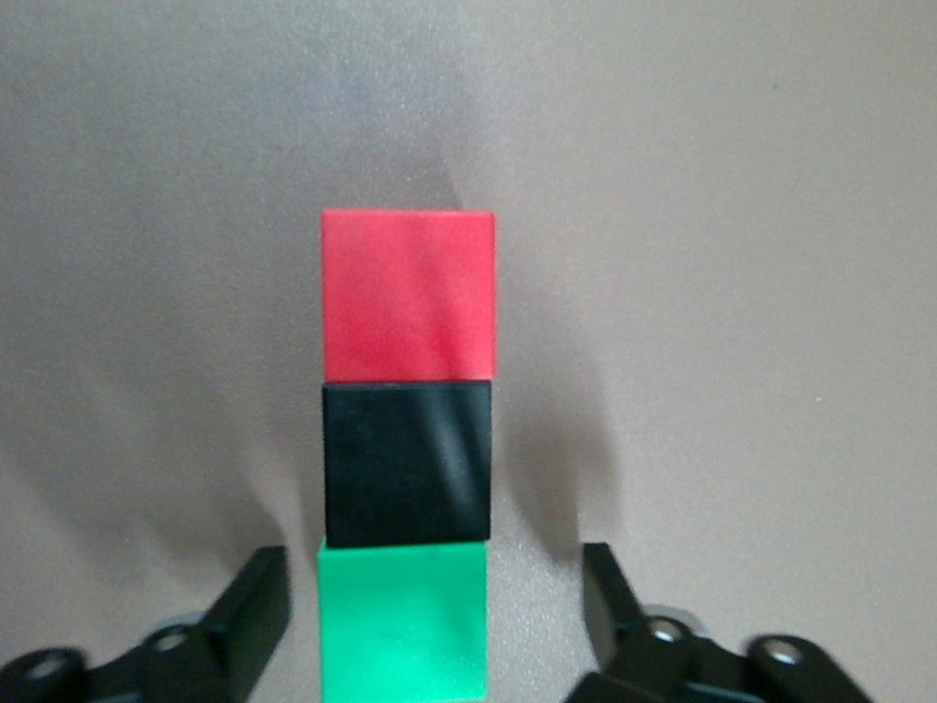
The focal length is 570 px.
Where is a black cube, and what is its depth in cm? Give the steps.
Pixel: (407, 462)
Edge pixels: (325, 467), (489, 463)
Apparent size = √((489 - 325)² + (467 - 463)²) = 164 px
Real size ≈ 3.2 cm
Depth = focal length × real size / apparent size = 570 × 3.2 / 164 = 11.1 cm
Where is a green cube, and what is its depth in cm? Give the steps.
Pixel: (403, 620)
Edge pixels: (319, 622), (486, 622)
Apparent size = 486 - 319 = 167 px
Real size ≈ 3.3 cm
Depth = focal length × real size / apparent size = 570 × 3.3 / 167 = 11.3 cm
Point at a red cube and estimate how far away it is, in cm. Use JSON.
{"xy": [407, 293], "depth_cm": 10.8}
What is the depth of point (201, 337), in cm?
14.0
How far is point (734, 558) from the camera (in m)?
0.164
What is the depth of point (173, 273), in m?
0.139
